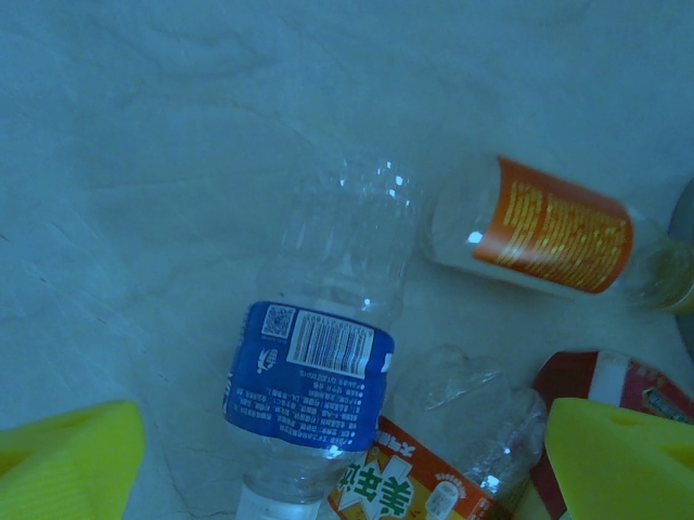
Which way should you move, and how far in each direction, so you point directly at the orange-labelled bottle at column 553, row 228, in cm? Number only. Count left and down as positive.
[-9.3, -0.4]

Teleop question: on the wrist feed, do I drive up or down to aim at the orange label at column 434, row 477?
down

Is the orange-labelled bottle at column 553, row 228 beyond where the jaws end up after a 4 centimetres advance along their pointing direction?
Yes.

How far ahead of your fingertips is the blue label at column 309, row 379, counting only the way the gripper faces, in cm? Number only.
4.7

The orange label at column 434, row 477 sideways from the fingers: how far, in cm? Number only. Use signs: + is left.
-3.4

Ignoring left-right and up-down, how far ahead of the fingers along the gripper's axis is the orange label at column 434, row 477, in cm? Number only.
3.8

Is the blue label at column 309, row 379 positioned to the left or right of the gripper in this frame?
left

